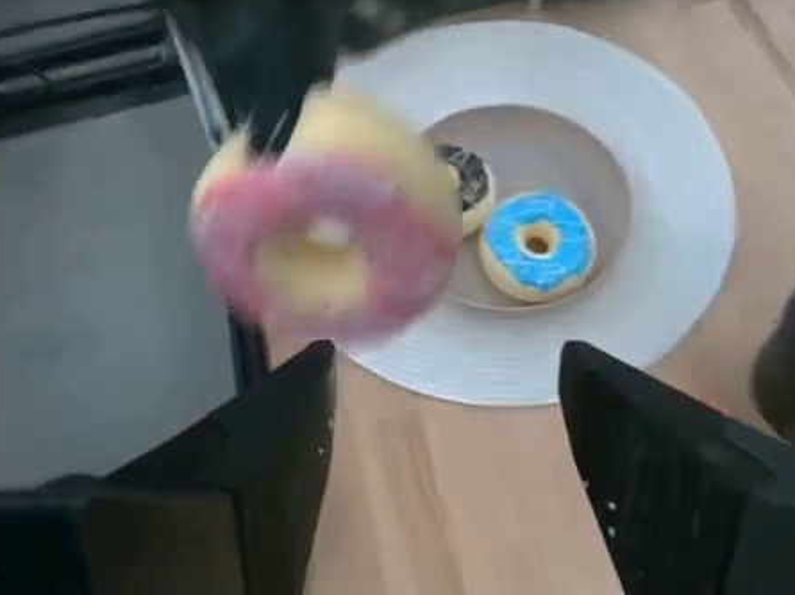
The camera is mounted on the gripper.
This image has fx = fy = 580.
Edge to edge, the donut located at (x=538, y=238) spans three inches.
